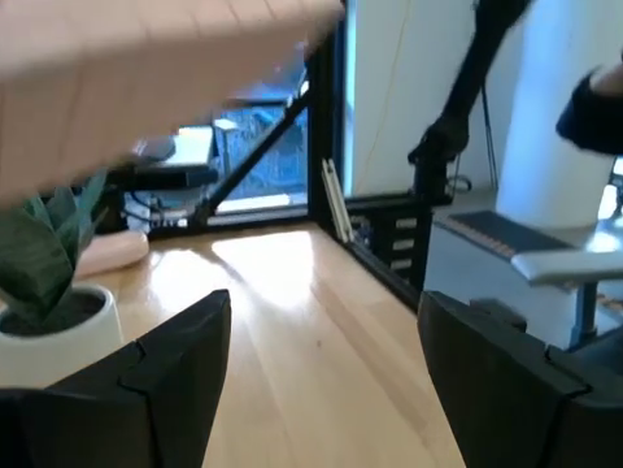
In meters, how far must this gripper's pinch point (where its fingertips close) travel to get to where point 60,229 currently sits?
0.278

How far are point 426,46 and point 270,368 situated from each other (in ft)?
10.607

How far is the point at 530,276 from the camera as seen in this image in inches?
30.73

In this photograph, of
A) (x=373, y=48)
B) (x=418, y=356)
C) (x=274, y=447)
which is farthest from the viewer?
(x=373, y=48)

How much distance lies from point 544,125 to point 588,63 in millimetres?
456

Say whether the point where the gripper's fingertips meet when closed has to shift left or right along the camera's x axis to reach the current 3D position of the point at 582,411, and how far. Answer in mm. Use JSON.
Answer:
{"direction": "right", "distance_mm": 32}

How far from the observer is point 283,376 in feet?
1.271

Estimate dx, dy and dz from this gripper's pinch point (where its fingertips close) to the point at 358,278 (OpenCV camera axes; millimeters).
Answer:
(60, 41, 469)

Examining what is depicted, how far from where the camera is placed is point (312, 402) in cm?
35.8

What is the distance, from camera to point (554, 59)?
3.027m

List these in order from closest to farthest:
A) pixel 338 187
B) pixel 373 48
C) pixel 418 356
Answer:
1. pixel 418 356
2. pixel 338 187
3. pixel 373 48

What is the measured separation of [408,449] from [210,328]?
0.945 feet

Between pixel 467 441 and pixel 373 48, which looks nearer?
pixel 467 441

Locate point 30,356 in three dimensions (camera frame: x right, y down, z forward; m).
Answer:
(-0.217, 0.095, 0.308)

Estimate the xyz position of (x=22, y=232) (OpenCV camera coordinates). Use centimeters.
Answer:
(-19.2, -0.1, 26.5)

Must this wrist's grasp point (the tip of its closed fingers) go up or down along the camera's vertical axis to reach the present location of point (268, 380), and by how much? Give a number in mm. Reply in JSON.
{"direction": "down", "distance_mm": 114}

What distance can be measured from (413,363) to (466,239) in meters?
2.821

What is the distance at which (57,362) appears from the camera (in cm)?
31.6

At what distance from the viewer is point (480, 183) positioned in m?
3.817

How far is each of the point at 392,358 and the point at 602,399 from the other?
37.5cm

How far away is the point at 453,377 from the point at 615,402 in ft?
0.104

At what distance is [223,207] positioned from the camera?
78.1 cm

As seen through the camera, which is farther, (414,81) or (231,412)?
(414,81)

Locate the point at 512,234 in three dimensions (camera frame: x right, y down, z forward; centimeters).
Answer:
(146.0, 0.5, 315.1)

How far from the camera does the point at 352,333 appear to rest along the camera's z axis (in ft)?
1.499

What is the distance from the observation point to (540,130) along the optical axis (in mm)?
3168

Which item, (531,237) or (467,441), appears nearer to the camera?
(467,441)
